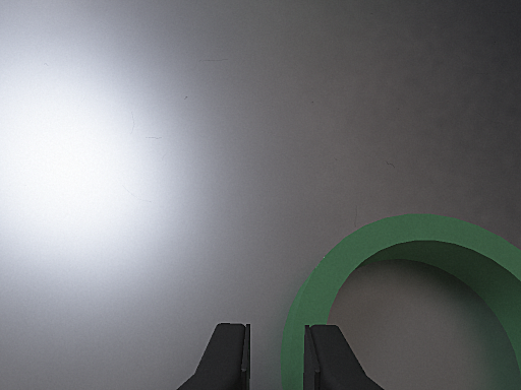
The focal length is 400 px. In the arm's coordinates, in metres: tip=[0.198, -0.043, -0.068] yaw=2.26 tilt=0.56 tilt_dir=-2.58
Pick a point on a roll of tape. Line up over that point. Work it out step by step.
Roll of tape: pixel (414, 243)
Spot straight below the gripper: (266, 366)
Error right in the picture ≈ 0.049 m
Error up in the picture ≈ 0.039 m
Picture right, in the arm's axes = (cos(yaw), sin(yaw)) = (cos(2.26), sin(2.26)) = (-0.636, 0.772)
Picture up, in the arm's axes = (-sin(yaw), cos(yaw)) = (-0.772, -0.636)
Move = error right × picture right + error up × picture up = 0.049 × (-0.636, 0.772) + 0.039 × (-0.772, -0.636) = (-0.061, 0.013) m
New position = tip + move = (0.198, -0.043) + (-0.061, 0.013) = (0.137, -0.030) m
Length of the move = √((-0.061)² + 0.013²) = 0.062 m
Already lined up (within 0.02 m)? 0.062 ≥ 0.02, so no
